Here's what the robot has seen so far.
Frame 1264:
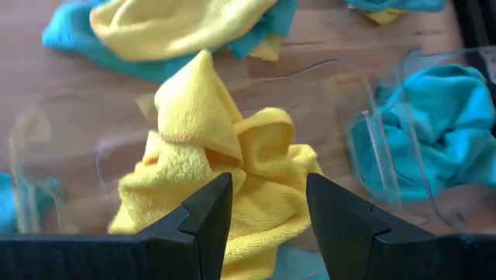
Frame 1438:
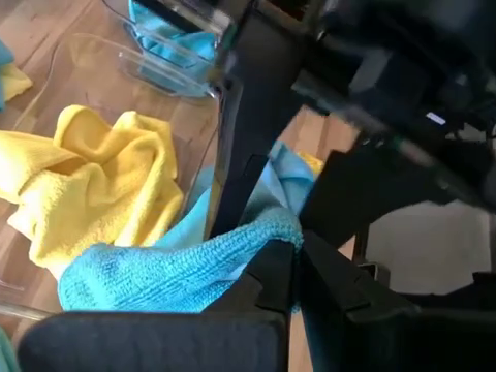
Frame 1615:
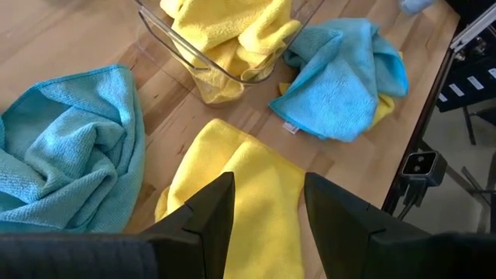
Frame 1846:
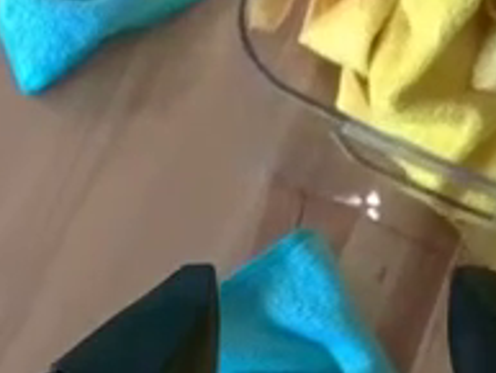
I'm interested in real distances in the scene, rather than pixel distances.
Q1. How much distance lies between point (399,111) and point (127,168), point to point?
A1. Somewhere around 12.0 cm.

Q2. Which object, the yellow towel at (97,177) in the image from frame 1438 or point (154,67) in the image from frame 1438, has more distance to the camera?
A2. My answer is point (154,67) in the image from frame 1438.

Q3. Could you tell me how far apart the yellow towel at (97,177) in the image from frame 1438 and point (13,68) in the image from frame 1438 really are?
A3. About 20.0 cm, straight-line.

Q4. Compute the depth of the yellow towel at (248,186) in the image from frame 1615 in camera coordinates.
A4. 26.9 cm from the camera.

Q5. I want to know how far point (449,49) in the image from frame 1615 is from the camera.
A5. I'd say 51.2 cm.

